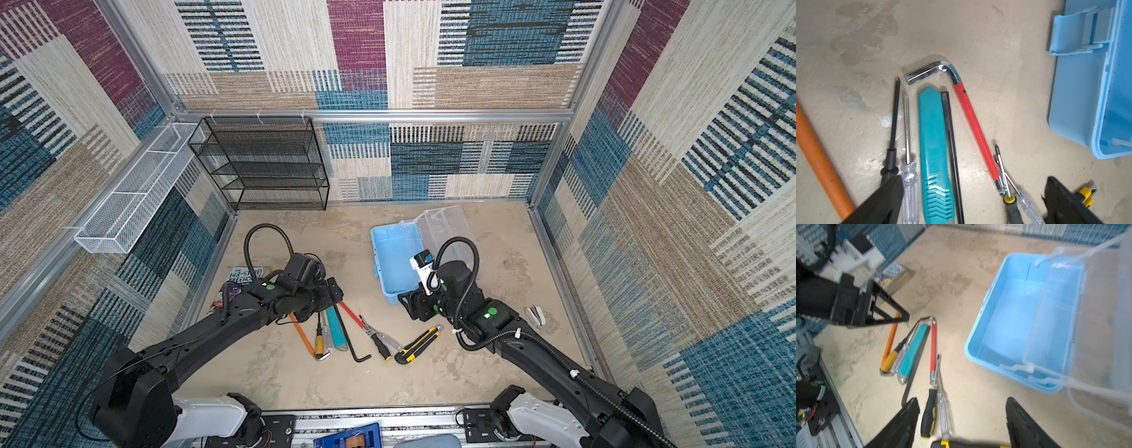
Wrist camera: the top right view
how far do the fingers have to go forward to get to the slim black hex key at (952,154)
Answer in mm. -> 76 mm
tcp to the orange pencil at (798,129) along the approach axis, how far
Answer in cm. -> 4.5 cm
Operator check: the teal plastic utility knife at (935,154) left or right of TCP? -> left
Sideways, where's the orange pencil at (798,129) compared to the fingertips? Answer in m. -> 0.138 m left
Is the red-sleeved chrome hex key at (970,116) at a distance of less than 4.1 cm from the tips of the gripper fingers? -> no
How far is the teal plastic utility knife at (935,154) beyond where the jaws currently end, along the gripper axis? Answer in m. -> 0.066 m
